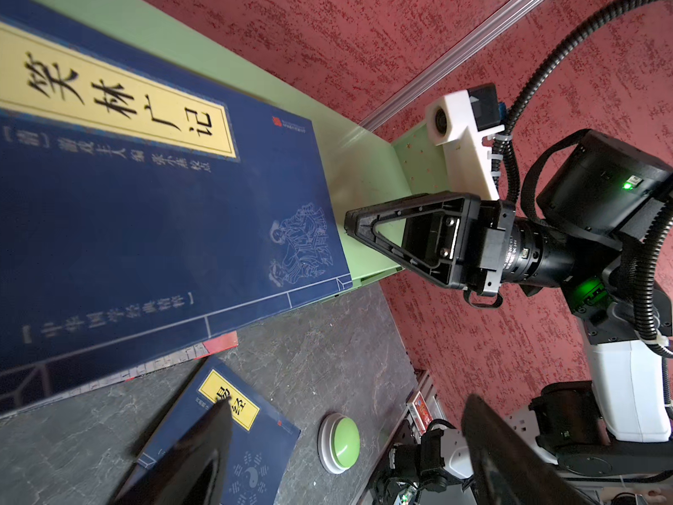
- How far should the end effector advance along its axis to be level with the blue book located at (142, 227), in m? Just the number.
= 0.044
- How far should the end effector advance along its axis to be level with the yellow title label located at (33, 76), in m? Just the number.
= 0.054
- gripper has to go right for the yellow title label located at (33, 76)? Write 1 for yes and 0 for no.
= 0
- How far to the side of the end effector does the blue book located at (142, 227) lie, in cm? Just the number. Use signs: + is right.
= -8.3
